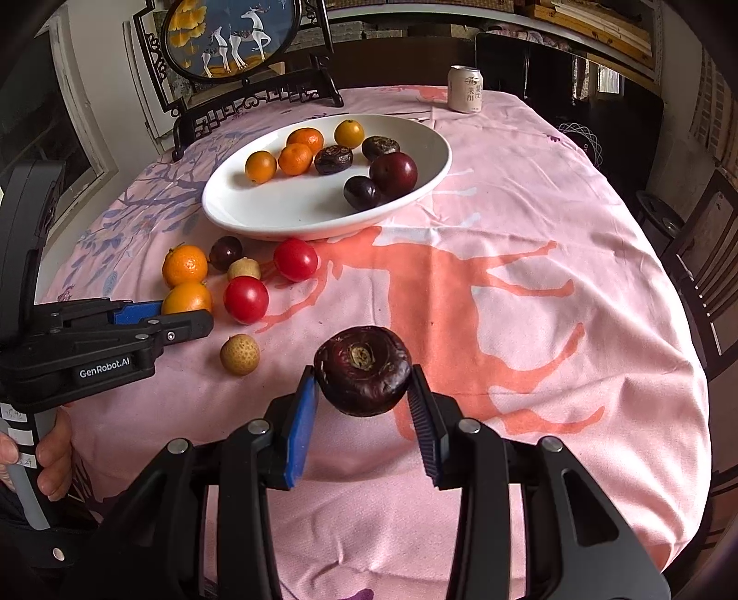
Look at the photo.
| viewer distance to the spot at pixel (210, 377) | 15.8 cm. |
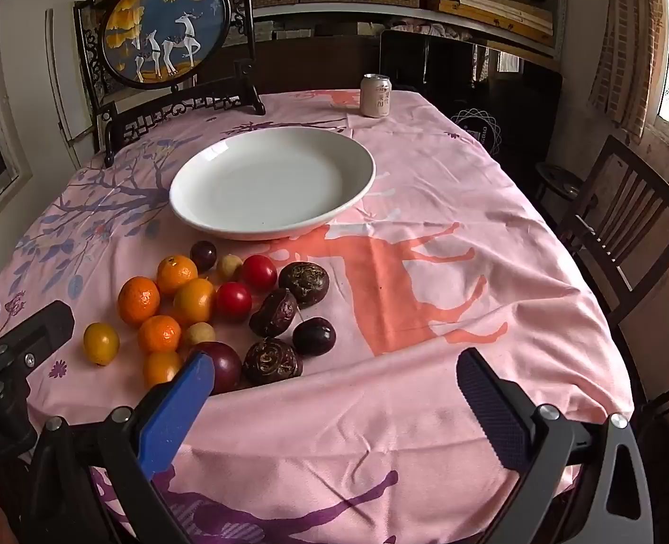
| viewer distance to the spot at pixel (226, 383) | 17.1 cm. |
